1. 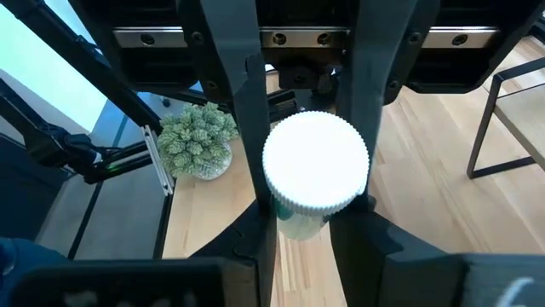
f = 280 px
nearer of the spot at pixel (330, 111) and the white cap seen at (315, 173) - The white cap seen at (315, 173)
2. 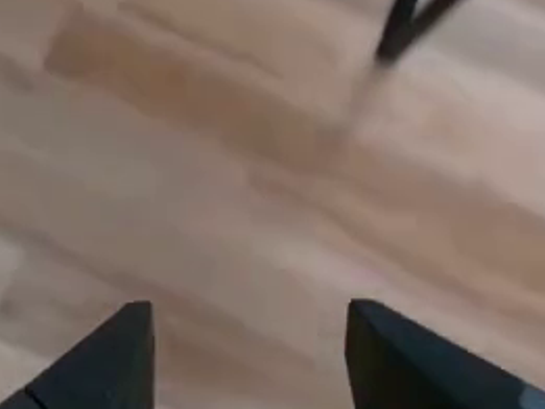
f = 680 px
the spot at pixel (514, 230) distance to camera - 0.368 metres
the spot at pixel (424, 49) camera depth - 0.372 metres
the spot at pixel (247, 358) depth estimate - 0.335 metres
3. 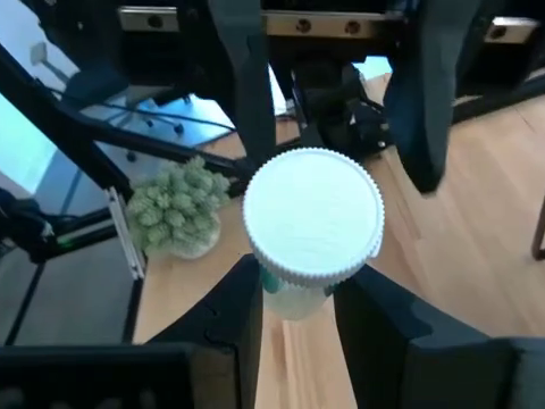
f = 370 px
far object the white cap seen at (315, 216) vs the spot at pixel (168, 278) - The spot at pixel (168, 278)
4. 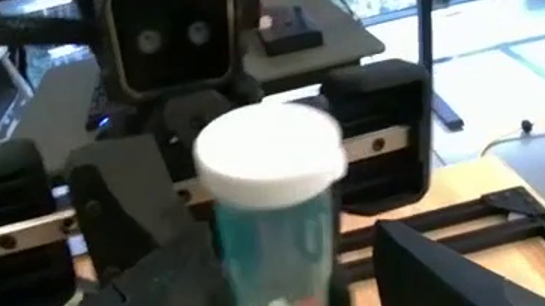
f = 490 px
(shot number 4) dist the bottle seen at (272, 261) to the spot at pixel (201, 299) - 0.015 metres
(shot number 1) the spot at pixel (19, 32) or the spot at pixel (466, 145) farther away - The spot at pixel (19, 32)
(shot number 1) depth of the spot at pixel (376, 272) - 0.063 metres
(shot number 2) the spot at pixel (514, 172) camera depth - 0.372 metres
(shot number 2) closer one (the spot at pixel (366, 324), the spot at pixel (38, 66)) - The spot at pixel (366, 324)
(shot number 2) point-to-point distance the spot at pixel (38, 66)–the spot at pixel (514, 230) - 0.261 metres
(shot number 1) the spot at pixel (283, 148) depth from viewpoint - 0.070 metres
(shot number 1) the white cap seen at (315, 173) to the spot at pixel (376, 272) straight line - 0.027 metres
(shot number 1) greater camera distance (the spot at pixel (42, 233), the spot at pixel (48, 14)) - The spot at pixel (42, 233)
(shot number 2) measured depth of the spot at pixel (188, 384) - 0.328 metres
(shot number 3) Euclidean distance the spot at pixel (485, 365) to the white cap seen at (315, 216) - 0.036 metres
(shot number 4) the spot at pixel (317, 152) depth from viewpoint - 0.086 metres
